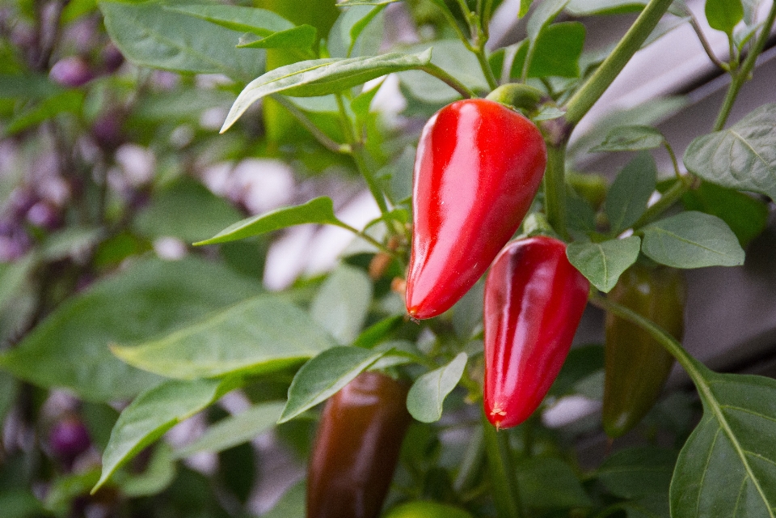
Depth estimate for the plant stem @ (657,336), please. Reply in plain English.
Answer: Looks like 0.274 meters.
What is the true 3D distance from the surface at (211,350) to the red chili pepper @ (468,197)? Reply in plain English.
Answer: About 0.127 meters, straight-line.
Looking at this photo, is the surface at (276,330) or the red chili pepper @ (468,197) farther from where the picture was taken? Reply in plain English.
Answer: The surface at (276,330) sits farther back.
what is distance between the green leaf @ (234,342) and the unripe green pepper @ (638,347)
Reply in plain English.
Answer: Somewhere around 0.126 meters.
